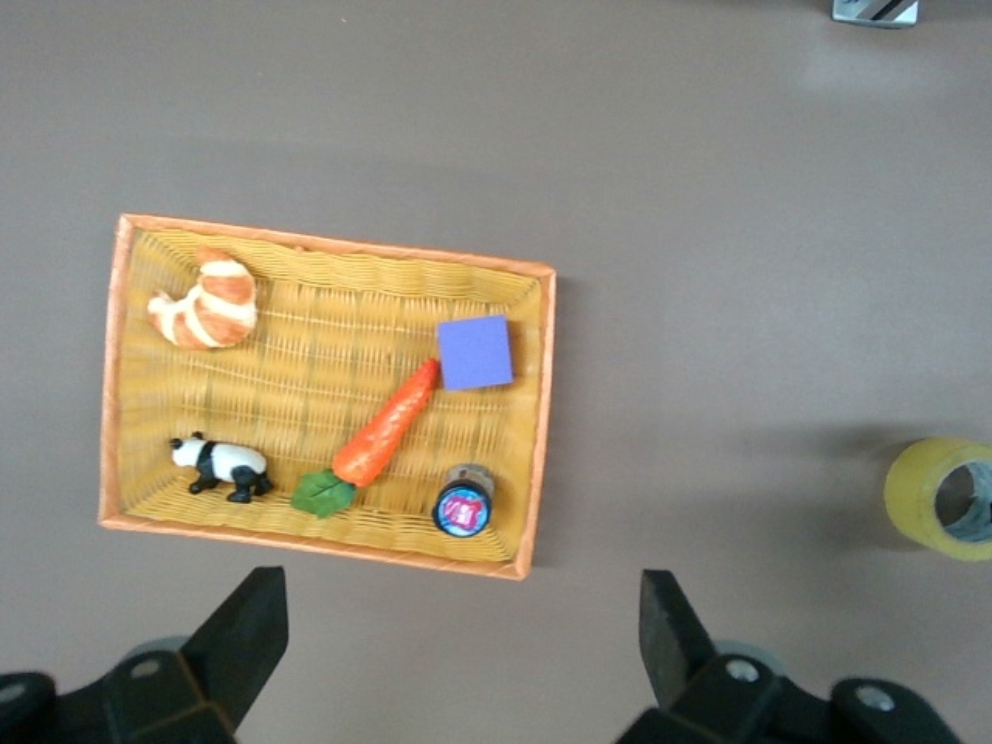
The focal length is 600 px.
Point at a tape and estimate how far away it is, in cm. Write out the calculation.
Position in the image: (924, 465)
Endpoints: (937, 437), (937, 549)
Size in the image = 549 - 437 = 112 px
Physical size ~ 10.4 cm
Distance = focal length * physical size / size in the image = 600 * 10.4 / 112 = 55.7 cm
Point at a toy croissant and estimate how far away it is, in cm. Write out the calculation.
Position in the image: (214, 316)
Endpoints: (174, 343), (244, 269)
Size in the image = sqrt((244 - 174)**2 + (343 - 269)**2) = 102 px
Physical size ~ 9.5 cm
Distance = focal length * physical size / size in the image = 600 * 9.5 / 102 = 55.9 cm
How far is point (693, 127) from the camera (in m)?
0.586
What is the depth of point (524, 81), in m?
0.585
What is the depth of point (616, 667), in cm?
60.5
